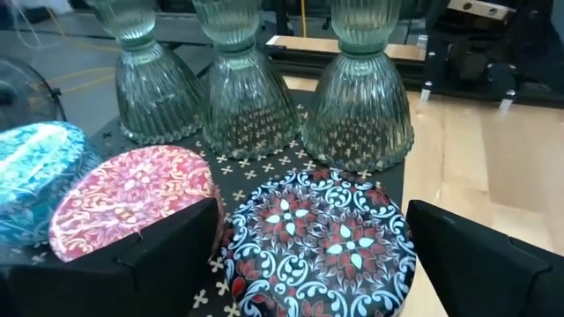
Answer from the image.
As seen in the picture, which way should the gripper move horizontally to close the gap between itself and the pink holder at column 133, row 198? Left
The pink holder at column 133, row 198 is the target. Which way does the purple patterned holder at column 322, row 242 have to move in the image to reach it, right or left? Left
